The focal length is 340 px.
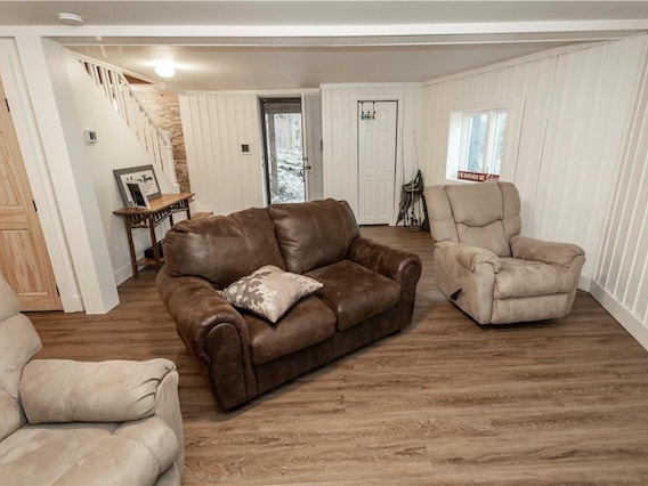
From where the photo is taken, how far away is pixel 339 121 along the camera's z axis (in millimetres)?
5173

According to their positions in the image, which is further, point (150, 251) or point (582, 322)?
point (150, 251)

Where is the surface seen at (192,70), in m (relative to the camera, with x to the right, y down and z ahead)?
(-1.54, -2.04, 4.03)

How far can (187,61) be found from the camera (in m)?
3.60

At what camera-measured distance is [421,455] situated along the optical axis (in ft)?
5.19

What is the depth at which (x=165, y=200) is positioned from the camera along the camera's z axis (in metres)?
4.13

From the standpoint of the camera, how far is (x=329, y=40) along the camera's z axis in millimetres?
2529

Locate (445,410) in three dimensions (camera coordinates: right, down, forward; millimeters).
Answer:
(672, 920, 1831)

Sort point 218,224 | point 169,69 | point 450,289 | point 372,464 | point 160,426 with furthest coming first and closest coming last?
point 169,69 > point 450,289 > point 218,224 > point 372,464 > point 160,426

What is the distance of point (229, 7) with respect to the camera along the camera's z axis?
2070 mm

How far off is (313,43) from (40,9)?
1708 millimetres

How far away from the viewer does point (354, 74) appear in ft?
14.3

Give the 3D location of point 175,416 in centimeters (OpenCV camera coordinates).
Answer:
(-59, 69, 137)

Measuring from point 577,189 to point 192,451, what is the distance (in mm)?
3641

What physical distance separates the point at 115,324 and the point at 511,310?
3118 mm

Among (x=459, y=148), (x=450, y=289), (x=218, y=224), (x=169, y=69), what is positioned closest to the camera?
(x=218, y=224)

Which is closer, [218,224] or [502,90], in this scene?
[218,224]

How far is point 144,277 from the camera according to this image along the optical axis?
3.80 meters

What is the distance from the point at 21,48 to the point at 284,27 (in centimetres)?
184

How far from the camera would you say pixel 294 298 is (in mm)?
2008

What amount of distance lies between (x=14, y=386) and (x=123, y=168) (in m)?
3.07

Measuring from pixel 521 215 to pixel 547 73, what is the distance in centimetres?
142

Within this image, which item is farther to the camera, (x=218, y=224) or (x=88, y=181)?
(x=88, y=181)
